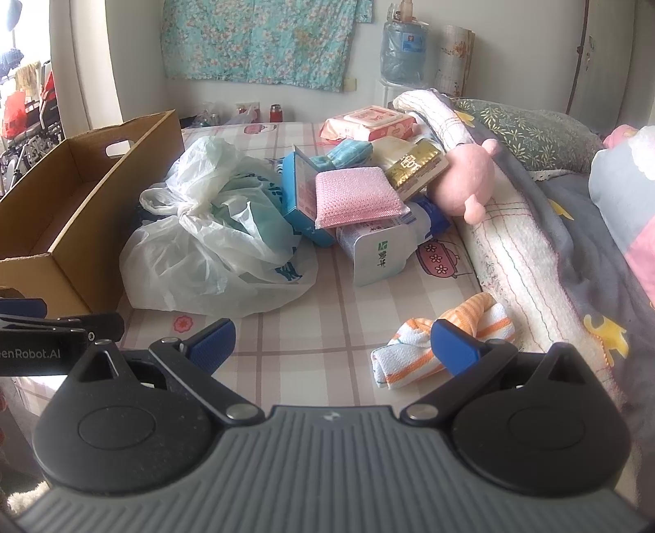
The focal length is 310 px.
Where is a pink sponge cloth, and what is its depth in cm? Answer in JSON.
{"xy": [348, 195], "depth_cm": 30.0}
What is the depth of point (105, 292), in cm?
24.1
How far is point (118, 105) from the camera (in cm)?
123.6
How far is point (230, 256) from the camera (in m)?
0.248
